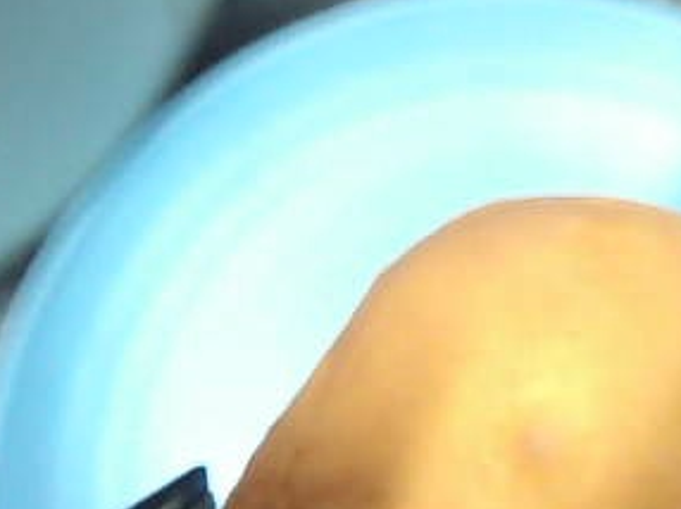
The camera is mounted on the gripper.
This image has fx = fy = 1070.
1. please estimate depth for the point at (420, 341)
Roughly 4.0 in
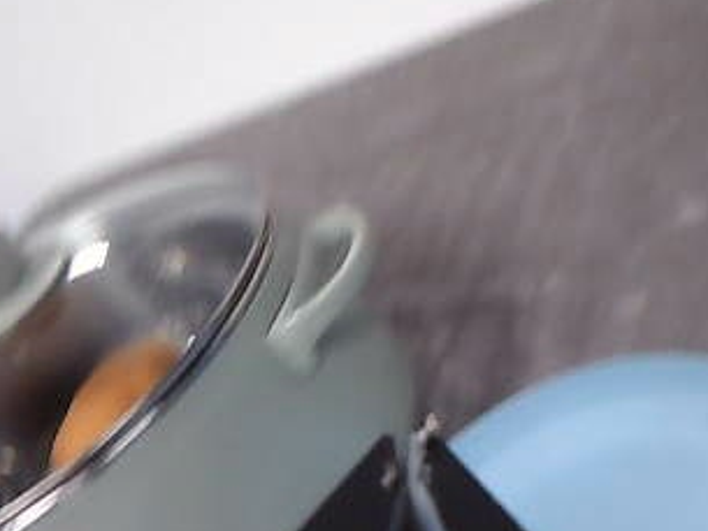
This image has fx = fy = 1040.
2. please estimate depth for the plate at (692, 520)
Roughly 14.5 in
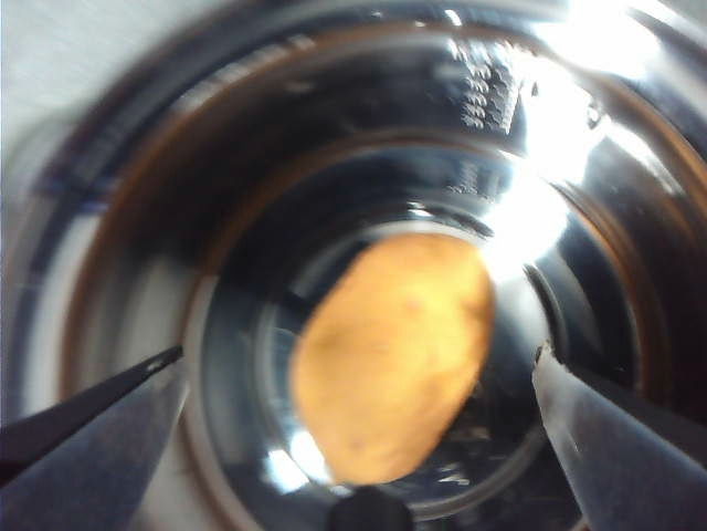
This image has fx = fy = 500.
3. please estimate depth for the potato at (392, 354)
Roughly 6.0 in
